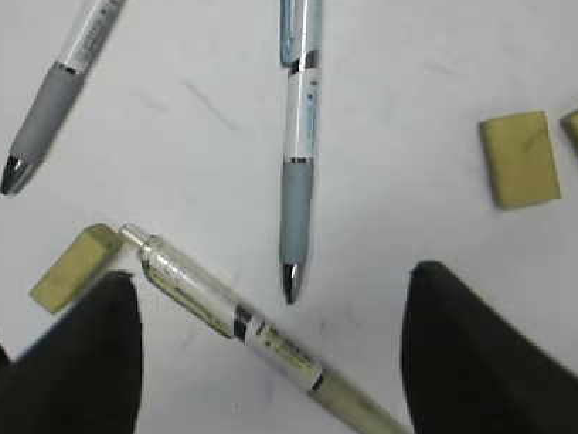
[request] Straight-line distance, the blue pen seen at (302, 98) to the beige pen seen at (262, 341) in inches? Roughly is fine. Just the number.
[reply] 4
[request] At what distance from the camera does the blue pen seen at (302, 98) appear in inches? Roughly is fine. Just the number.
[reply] 10
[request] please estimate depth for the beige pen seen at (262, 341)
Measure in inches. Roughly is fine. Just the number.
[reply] 10
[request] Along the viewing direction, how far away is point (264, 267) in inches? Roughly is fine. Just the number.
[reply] 11
